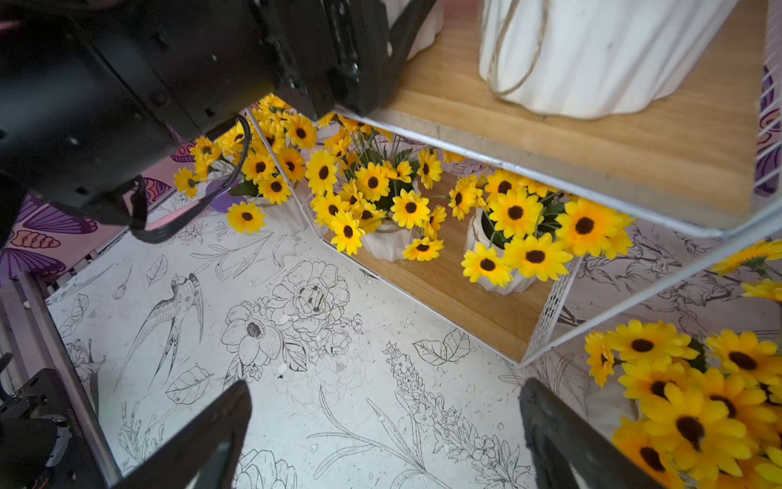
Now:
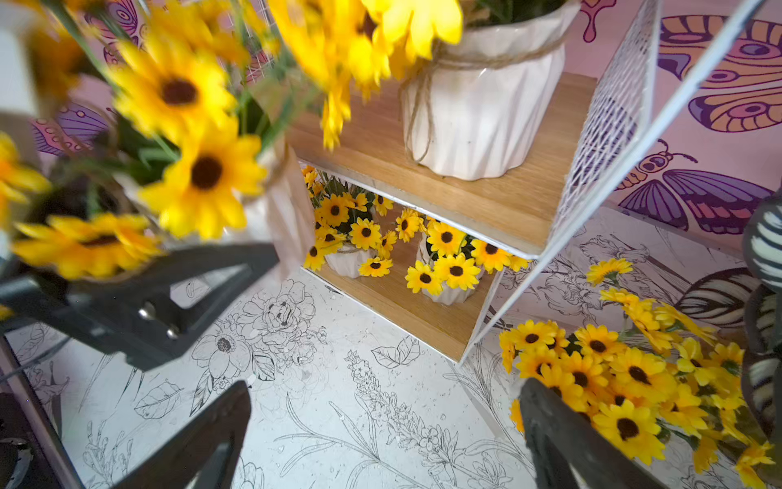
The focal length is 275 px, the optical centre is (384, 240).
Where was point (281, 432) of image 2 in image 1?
[314, 429]
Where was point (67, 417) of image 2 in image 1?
[103, 396]
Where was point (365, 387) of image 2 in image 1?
[407, 385]
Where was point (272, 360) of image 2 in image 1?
[304, 348]
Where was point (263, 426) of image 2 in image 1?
[295, 421]
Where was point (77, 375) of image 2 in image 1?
[113, 355]
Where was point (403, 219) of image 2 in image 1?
[457, 191]
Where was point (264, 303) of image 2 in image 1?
[294, 287]
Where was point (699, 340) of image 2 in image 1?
out of view
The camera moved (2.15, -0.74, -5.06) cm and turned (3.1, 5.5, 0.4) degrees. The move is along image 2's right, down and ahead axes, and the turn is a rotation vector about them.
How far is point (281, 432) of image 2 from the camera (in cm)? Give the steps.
Same point in image 1: (314, 429)
Lens distortion: small, but non-square pixels can throw off triangulation
Estimated depth ≈ 33.0 cm
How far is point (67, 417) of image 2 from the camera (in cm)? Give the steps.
Same point in image 1: (103, 396)
Lens distortion: small, but non-square pixels can throw off triangulation
Estimated depth ≈ 35.3 cm
